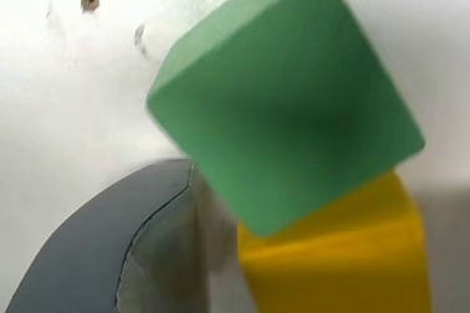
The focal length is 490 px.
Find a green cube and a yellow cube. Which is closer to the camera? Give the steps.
Green cube: at (280, 86), depth ≈ 8.7 cm
Yellow cube: at (337, 273), depth ≈ 11.0 cm
Comparison: 8.7 < 11.0
Closer to the camera: green cube
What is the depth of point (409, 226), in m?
0.106
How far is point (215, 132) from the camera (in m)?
0.093
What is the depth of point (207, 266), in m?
0.162
